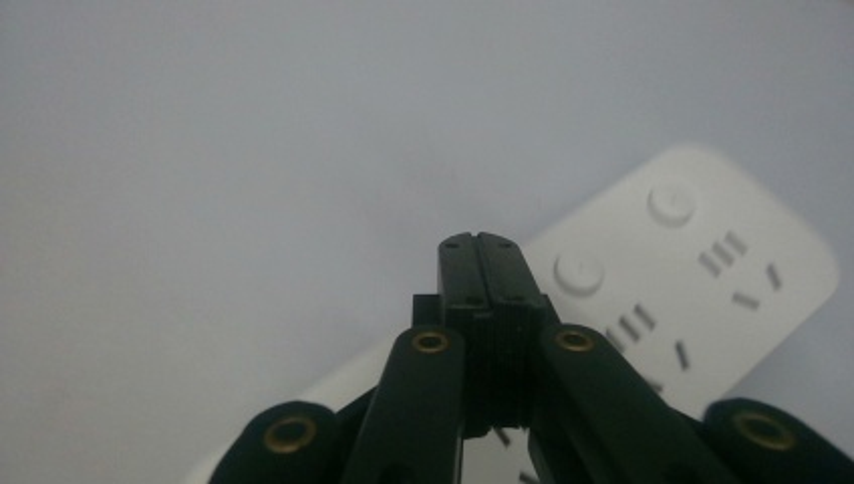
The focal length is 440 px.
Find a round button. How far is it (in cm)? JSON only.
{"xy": [671, 202], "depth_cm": 14.5}
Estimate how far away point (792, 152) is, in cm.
19.4
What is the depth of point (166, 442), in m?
0.144
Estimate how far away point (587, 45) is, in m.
0.224
